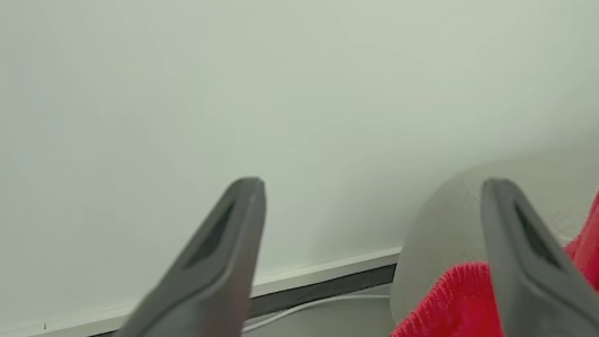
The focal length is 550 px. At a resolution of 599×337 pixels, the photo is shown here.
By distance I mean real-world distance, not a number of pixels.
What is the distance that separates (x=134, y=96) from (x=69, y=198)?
0.415 ft

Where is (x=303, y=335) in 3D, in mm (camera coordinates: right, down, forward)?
(6, 226, 750)

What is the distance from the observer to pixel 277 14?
563 mm

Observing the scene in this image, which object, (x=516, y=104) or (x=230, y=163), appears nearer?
(x=230, y=163)

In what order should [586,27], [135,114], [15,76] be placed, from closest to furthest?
[15,76]
[135,114]
[586,27]

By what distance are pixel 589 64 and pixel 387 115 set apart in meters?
0.353

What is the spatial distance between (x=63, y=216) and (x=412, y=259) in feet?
1.224

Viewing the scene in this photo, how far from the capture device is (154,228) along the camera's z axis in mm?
637

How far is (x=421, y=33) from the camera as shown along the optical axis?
650 mm

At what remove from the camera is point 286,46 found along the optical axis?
588 mm

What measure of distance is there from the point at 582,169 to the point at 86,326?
59.5 cm

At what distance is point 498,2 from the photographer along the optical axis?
0.669 m

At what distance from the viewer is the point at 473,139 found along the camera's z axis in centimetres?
78.8

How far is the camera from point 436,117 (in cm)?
73.8

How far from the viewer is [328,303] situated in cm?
80.4

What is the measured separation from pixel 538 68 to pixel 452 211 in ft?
1.055

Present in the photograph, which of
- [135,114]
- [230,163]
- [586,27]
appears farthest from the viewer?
[586,27]

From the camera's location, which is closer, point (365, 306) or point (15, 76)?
point (15, 76)

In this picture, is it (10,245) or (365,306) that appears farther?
(365,306)

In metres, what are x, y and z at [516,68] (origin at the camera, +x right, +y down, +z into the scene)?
(0.303, -0.141, 0.745)

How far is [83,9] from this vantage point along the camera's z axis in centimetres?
48.6

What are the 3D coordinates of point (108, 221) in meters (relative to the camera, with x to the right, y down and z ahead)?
(-0.202, 0.056, 0.606)

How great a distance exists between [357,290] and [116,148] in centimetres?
43.1
